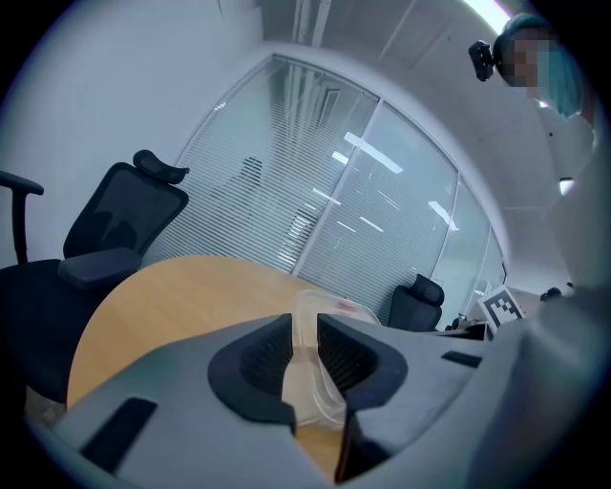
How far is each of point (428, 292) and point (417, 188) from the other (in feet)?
2.893

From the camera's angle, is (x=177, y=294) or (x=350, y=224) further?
(x=350, y=224)

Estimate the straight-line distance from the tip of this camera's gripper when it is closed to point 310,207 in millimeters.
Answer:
859

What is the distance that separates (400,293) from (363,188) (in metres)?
0.851

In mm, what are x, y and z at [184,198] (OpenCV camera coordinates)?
(-628, -240, 605)

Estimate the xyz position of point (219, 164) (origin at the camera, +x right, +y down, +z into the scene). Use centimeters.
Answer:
(-59.2, -54.6, 83.1)

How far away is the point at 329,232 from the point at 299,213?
23.6cm

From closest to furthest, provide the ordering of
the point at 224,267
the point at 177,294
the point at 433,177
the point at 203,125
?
the point at 177,294 → the point at 224,267 → the point at 203,125 → the point at 433,177

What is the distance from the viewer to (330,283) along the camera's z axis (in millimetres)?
965

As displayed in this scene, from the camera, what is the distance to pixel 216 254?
0.852 metres

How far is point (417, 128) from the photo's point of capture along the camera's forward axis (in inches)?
39.13

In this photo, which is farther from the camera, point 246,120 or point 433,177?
point 433,177

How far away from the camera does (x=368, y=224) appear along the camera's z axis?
38.32 inches

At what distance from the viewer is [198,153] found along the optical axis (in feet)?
2.641

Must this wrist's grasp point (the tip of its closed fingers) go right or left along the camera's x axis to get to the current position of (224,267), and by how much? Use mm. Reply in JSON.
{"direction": "left", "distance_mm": 305}

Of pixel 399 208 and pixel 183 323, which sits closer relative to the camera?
pixel 183 323

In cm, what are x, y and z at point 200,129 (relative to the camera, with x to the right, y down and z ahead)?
(-80.4, -88.5, 78.8)

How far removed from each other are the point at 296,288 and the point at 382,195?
898 mm

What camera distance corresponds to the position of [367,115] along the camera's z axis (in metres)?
0.928

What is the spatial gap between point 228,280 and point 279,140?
3.113 ft

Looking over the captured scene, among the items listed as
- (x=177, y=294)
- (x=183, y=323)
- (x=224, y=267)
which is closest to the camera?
(x=183, y=323)

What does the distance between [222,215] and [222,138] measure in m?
0.587

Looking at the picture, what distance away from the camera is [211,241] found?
0.848m

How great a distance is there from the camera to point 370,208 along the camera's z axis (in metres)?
0.968

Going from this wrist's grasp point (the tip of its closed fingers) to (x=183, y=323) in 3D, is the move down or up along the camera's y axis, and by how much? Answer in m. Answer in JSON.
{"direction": "down", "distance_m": 0.080}

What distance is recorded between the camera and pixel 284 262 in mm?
915

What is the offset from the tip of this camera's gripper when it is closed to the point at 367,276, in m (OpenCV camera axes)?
(0.441, 0.183, 0.886)
